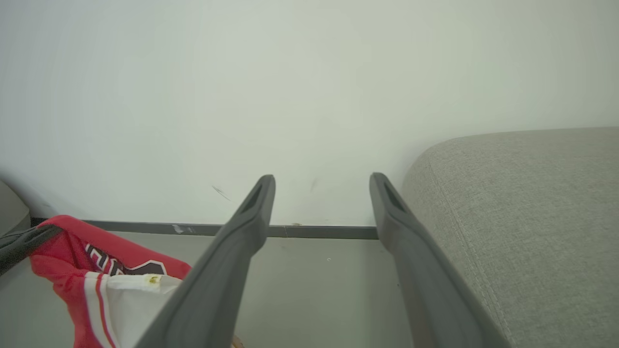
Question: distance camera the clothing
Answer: 23.0 cm

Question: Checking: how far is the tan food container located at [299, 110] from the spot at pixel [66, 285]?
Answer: tan food container not visible

